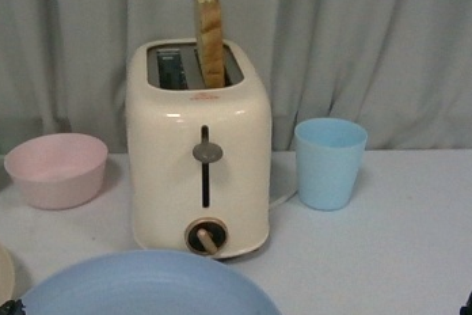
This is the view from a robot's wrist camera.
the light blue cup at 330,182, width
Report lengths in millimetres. 64 millimetres.
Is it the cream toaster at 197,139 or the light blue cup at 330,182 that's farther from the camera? The light blue cup.
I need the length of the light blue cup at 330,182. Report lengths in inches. 4.1 inches.
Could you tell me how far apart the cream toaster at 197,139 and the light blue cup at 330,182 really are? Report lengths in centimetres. 19.8 centimetres.
